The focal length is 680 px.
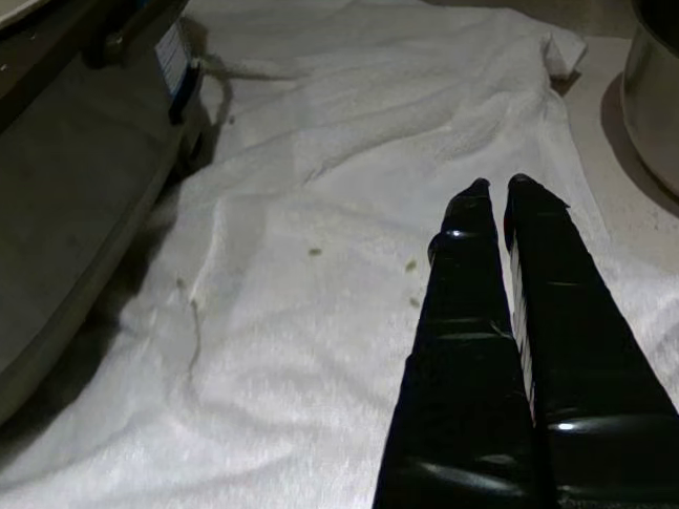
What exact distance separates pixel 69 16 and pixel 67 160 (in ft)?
0.230

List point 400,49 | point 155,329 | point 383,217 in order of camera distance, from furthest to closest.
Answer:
point 400,49
point 383,217
point 155,329

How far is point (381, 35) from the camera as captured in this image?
589 millimetres

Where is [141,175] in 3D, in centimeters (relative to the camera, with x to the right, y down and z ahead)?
(-11.0, -4.5, 41.1)

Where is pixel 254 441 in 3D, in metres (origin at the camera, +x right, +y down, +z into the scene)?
(-0.039, 0.091, 0.347)

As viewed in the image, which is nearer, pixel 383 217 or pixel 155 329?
pixel 155 329

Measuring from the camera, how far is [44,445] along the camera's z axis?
369mm

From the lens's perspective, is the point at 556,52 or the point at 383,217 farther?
the point at 556,52

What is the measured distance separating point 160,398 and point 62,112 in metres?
0.148

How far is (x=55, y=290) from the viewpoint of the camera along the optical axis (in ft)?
1.133

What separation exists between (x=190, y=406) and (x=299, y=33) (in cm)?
37.2

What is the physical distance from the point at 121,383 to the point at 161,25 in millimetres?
194

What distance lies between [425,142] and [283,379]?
21.7cm

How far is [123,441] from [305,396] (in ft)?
0.292

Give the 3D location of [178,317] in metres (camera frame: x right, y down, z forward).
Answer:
(-0.087, 0.035, 0.402)

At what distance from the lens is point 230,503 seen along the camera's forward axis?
326mm

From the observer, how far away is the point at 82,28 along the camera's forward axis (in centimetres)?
34.8

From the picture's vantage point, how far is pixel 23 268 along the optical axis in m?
0.324

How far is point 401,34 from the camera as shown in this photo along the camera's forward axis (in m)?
0.586

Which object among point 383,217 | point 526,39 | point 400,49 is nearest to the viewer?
point 383,217

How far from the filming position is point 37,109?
0.321m

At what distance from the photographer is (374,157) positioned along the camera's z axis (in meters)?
0.491

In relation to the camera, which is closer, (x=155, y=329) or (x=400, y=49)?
(x=155, y=329)
